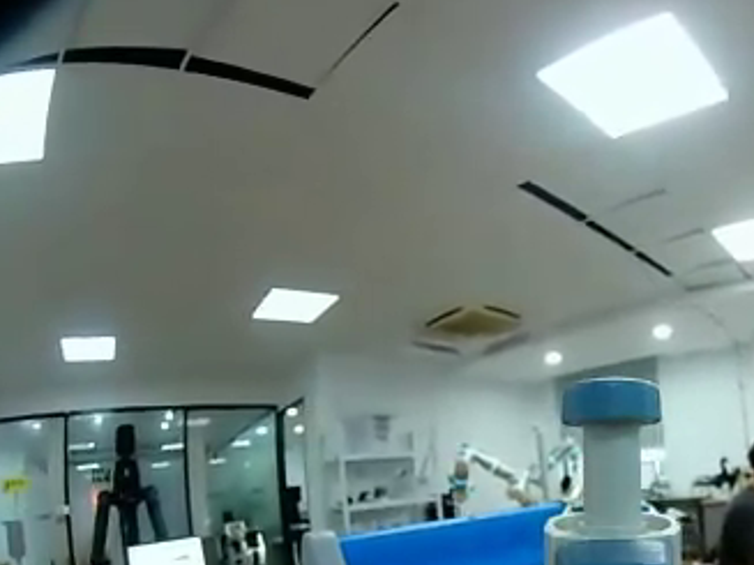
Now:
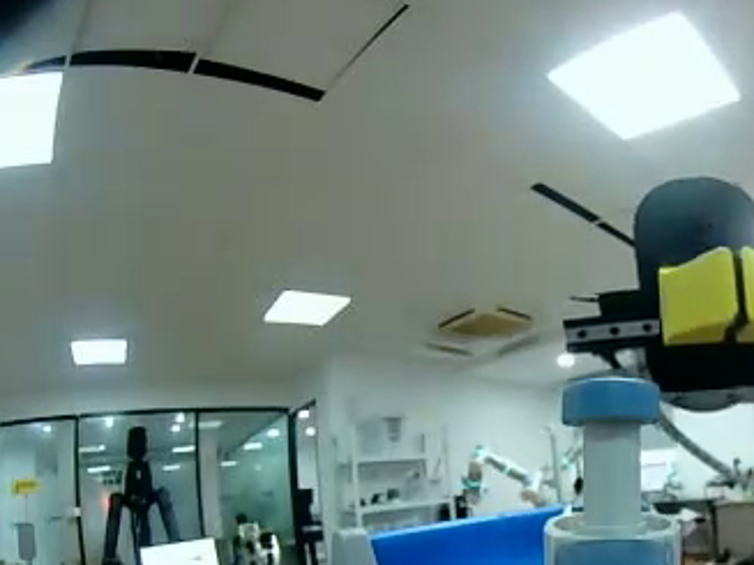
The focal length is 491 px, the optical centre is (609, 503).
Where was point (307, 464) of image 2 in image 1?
[295, 462]
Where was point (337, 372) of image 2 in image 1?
[325, 370]
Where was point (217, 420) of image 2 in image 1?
[206, 418]
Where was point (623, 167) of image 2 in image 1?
[612, 165]
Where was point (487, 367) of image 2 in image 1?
[475, 366]
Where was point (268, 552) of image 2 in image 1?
[254, 550]
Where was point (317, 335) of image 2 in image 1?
[304, 333]
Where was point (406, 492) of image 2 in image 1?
[394, 490]
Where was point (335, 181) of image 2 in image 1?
[324, 178]
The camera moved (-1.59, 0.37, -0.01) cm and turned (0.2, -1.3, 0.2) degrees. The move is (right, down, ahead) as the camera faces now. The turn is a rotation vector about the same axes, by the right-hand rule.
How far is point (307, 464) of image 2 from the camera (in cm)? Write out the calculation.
Same point in image 1: (295, 462)
Lens distortion: too large to triangulate
Estimated depth: about 512.5 cm
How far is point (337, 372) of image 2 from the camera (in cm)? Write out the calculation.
Same point in image 1: (325, 370)
Lens distortion: too large to triangulate
Estimated depth: about 428.9 cm
